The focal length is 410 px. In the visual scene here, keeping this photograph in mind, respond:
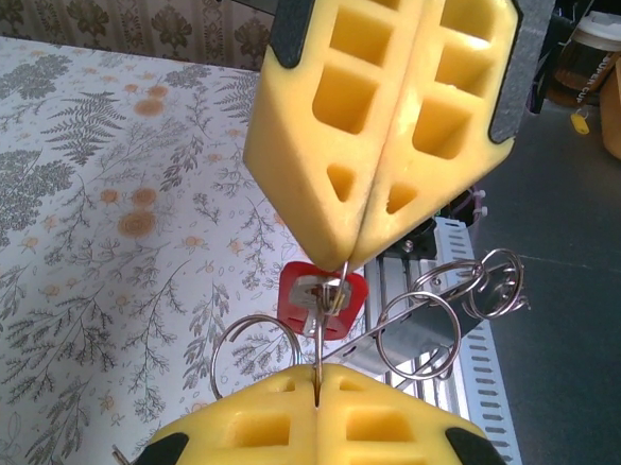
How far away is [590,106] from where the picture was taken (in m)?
0.72

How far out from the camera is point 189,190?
49.8 centimetres

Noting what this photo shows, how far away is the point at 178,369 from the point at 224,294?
8.4 centimetres

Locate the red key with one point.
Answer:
[322,299]

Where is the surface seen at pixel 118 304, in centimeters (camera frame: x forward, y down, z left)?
(39.4, 6.9, 18.5)

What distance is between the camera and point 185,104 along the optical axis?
0.60 m

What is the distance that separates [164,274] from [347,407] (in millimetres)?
384

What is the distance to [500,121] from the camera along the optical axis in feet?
0.26

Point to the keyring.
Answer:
[468, 292]

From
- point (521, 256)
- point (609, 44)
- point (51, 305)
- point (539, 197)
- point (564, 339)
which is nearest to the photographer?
point (51, 305)

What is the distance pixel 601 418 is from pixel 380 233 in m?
0.43

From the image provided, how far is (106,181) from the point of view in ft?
1.61

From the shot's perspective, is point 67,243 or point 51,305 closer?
point 51,305

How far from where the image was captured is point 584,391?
0.40m

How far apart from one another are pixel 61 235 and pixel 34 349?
129 millimetres

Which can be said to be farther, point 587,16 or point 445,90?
point 587,16

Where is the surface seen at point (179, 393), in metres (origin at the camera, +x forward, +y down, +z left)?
(0.350, 0.137, 0.111)

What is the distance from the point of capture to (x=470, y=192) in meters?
0.55

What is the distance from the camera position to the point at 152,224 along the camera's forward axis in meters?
0.46
